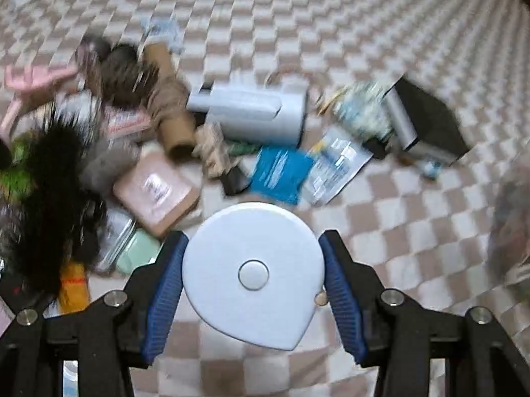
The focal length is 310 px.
**Question:** With the gripper at the image centre, which of its sides is more likely to bump the checked bedcover seen at (355, 14), right or left?
**Answer:** Right

**Question:** Rotate this picture by 180°. Which side is the pale cylinder appliance seen at (248, 113) on relative to the checked bedcover seen at (355, 14), right or left?
**Answer:** Right

